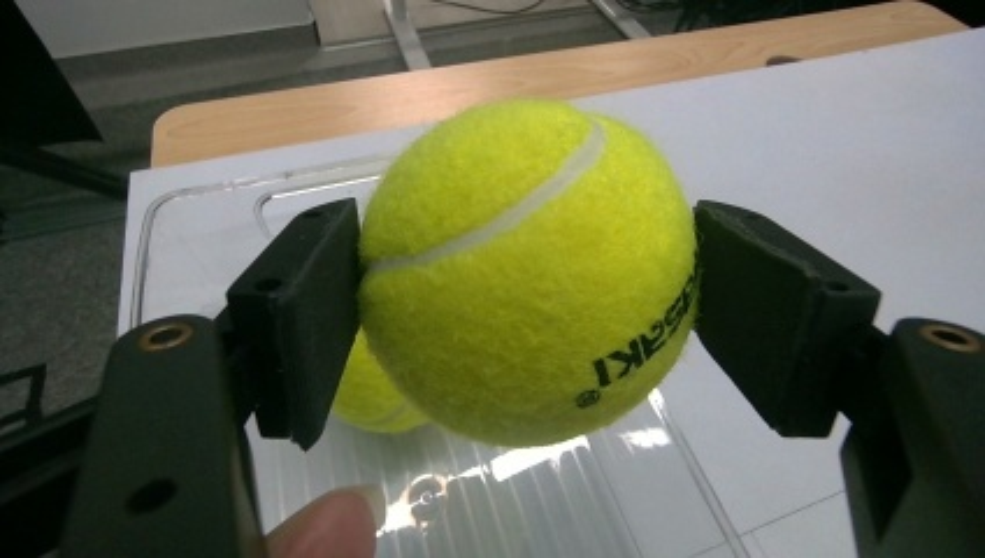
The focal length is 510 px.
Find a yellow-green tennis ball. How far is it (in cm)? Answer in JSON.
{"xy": [528, 291], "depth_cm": 6.8}
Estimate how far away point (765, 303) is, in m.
0.08
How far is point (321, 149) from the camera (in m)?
0.34
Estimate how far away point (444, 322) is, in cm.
7.2
